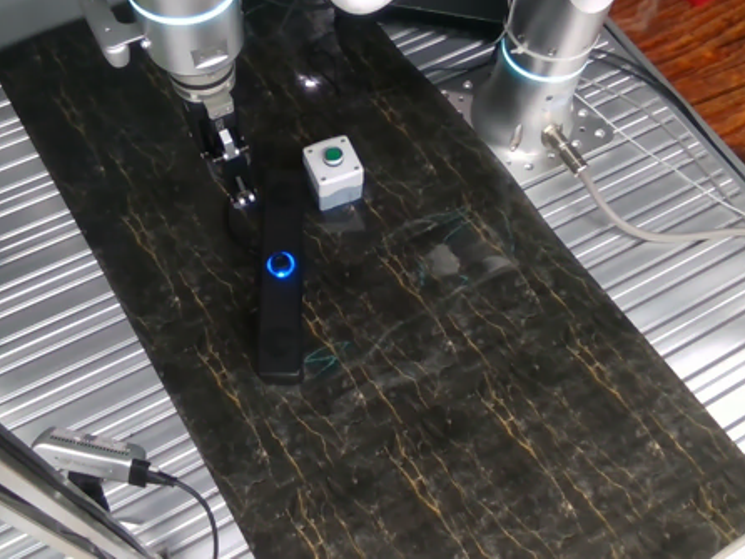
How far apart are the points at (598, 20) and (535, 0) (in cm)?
9.1
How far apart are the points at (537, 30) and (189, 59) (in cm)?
50.7
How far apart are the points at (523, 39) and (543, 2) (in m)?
0.07
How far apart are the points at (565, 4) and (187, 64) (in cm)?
50.0
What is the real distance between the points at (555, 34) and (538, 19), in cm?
3.0
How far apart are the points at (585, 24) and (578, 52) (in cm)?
5.5
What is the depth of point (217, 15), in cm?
69.5
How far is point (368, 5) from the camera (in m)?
0.65
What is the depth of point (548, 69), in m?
1.06
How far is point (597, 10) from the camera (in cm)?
98.1
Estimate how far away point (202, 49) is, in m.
0.71
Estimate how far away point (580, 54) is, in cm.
104.9
